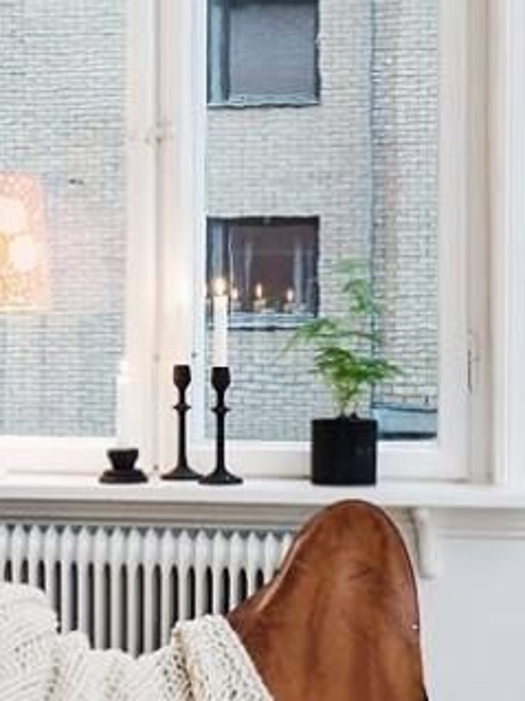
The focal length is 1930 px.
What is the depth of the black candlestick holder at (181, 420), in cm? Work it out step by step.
Edge pixels: (181, 363), (181, 482)
True size ~ 22.7 cm
Apparent size = 482 - 363 = 119 px
Depth = focal length * true size / apparent size = 1930 * 22.7 / 119 = 368.2 cm
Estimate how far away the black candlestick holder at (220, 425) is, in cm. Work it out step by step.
Edge pixels: (220, 364), (220, 486)
True size ~ 23.2 cm
Apparent size = 486 - 364 = 122 px
Depth = focal length * true size / apparent size = 1930 * 23.2 / 122 = 367.0 cm
